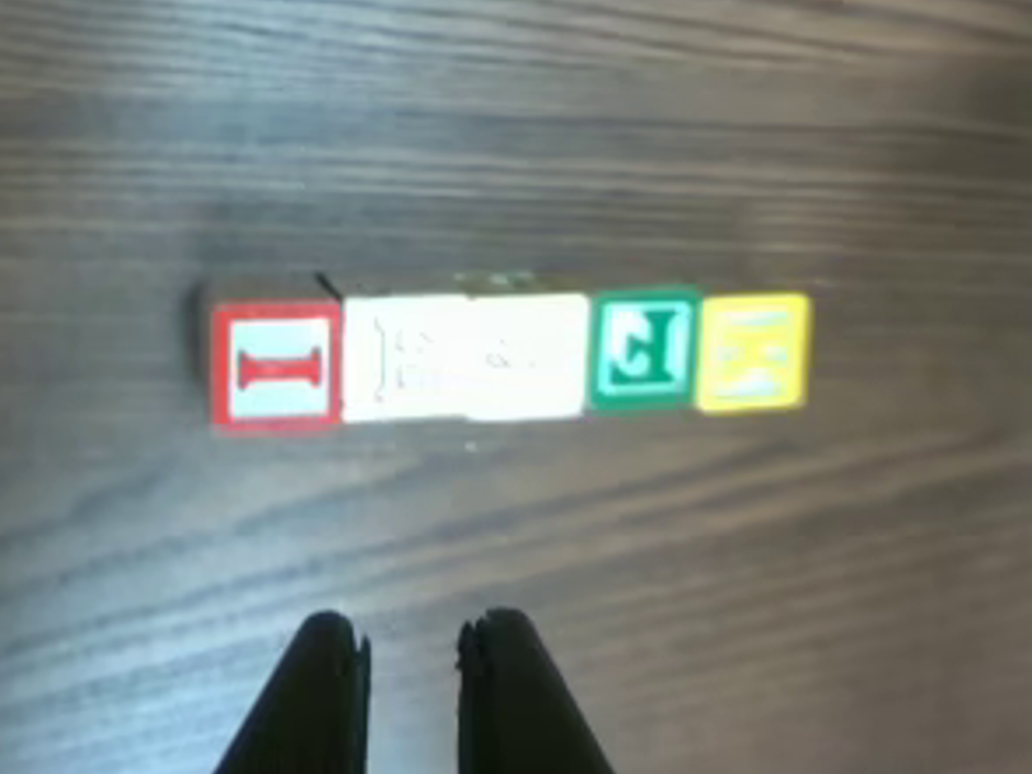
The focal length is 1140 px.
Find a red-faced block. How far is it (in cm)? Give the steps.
Position in the image: (274, 337)
Edge pixels: (211, 365), (341, 365)
Size in the image = 341 − 211 = 130 px
True size ≈ 2.9 cm
Distance from the camera = focal length × true size ÷ size in the image = 1140 × 2.9 ÷ 130 = 25.4 cm
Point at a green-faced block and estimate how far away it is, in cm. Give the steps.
Position in the image: (648, 316)
Edge pixels: (645, 288), (645, 408)
Size in the image = 408 − 288 = 120 px
True size ≈ 3.0 cm
Distance from the camera = focal length × true size ÷ size in the image = 1140 × 3.0 ÷ 120 = 28.5 cm
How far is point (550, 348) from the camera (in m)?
0.273
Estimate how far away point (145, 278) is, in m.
0.276
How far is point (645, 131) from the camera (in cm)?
30.1
